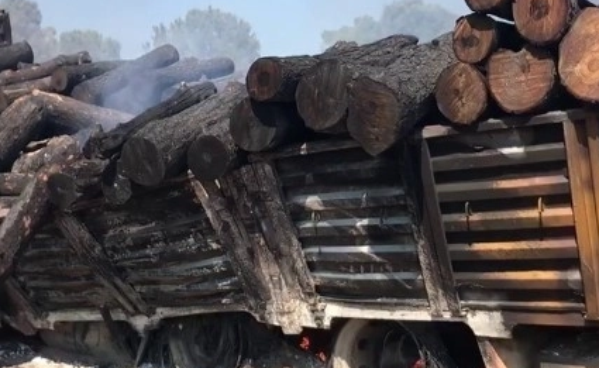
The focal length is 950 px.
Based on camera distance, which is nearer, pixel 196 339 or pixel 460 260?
pixel 460 260

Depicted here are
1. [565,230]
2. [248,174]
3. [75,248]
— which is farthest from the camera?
[75,248]

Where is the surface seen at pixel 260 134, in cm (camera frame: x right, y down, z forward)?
(-26, -32, 626)

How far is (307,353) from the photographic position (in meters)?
7.91

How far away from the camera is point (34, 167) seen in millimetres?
8667

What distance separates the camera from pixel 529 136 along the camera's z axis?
554cm

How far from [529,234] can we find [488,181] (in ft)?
1.28

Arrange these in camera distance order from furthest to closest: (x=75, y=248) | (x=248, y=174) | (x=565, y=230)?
(x=75, y=248) → (x=248, y=174) → (x=565, y=230)

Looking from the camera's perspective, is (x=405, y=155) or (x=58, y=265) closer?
(x=405, y=155)

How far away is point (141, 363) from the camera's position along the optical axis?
8.89 metres

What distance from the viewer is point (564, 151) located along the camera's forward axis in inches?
213

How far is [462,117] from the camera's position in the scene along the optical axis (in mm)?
5632

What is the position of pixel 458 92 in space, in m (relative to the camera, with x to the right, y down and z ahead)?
(0.93, -0.54, 5.65)

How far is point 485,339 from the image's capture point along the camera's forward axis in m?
6.18

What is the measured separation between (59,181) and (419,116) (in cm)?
325

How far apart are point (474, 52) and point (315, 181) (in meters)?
1.44

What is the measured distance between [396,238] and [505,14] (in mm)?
1616

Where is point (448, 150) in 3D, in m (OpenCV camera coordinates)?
(0.90, -0.21, 5.83)

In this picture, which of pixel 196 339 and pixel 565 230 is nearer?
pixel 565 230

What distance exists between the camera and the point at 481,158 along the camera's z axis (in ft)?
18.6

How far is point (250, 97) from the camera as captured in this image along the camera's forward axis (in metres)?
6.28

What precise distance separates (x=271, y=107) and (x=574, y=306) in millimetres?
2241

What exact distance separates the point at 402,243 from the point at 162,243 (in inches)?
87.1
